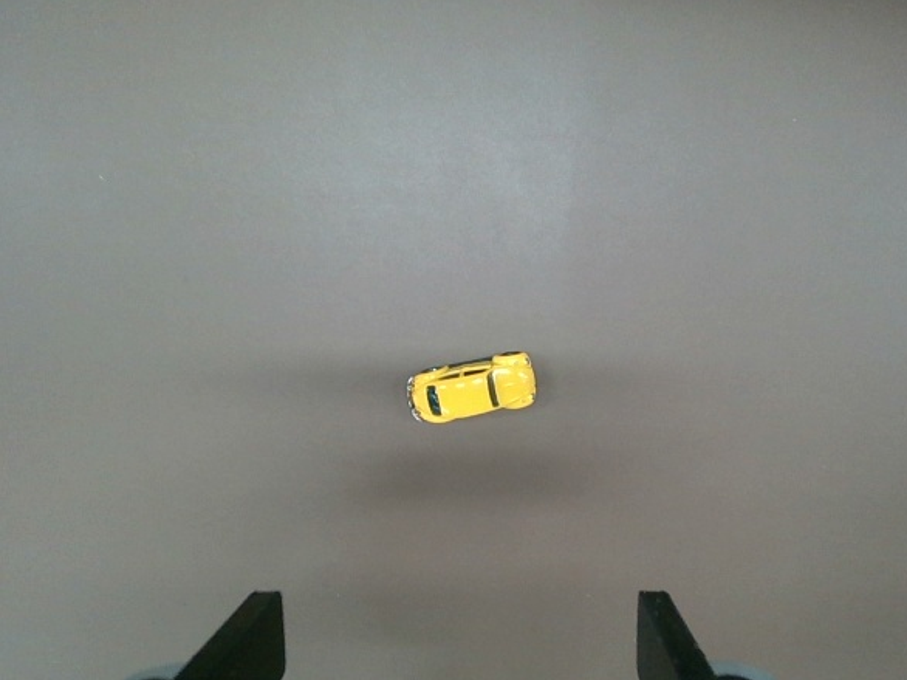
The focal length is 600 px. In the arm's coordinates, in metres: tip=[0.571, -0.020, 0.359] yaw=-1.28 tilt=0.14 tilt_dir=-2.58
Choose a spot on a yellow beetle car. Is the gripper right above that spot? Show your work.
Yellow beetle car: pixel (500, 381)
Spot straight below the gripper: (471, 354)
Gap right in the image ≈ 0.023 m
Gap up in the image ≈ -0.017 m
Image right, in the arm's axes = (cos(yaw), sin(yaw)) = (cos(-1.28), sin(-1.28)) = (0.287, -0.958)
Image up, in the arm's axes = (-sin(yaw), cos(yaw)) = (0.958, 0.287)
Move = gap right · image right + gap up · image up = 0.023 · (0.287, -0.958) + (-0.017) · (0.958, 0.287) = (-0.010, -0.027) m
New position = tip + move = (0.571, -0.020) + (-0.010, -0.027) = (0.561, -0.047) m
Distance to move = √((-0.010)² + (-0.027)²) = 0.029 m
Lined up (within 0.02 m)? 0.029 ≥ 0.02, so no
